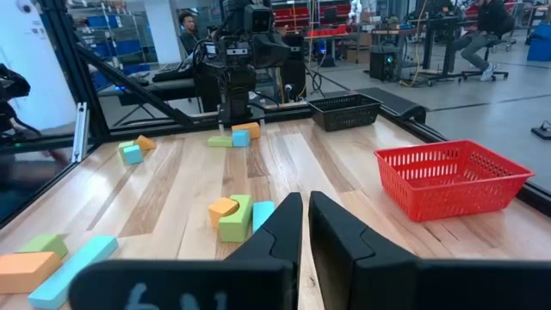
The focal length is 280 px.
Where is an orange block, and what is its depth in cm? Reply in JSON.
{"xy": [225, 207], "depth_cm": 34.2}
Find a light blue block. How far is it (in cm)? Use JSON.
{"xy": [48, 296], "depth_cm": 26.8}
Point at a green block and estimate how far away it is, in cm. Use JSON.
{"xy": [234, 223], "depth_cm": 32.7}
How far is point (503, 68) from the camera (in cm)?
396.3
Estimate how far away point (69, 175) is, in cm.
51.2
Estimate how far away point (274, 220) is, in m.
0.08
